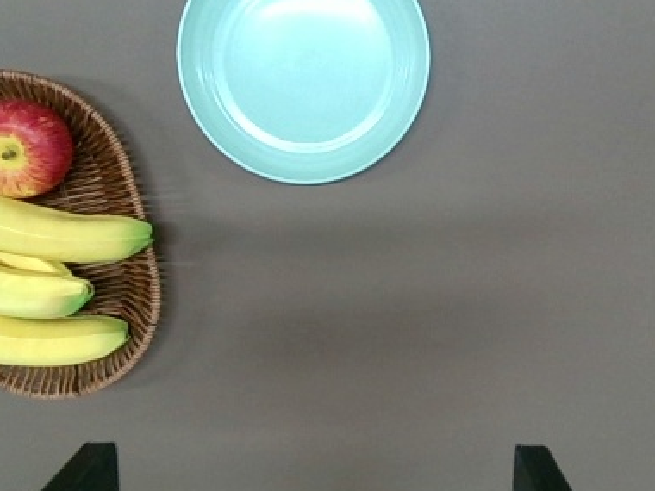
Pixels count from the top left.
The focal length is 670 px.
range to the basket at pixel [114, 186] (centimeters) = 55
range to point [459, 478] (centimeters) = 62
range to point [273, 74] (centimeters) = 53
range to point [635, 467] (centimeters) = 61
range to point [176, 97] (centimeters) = 55
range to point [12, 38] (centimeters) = 55
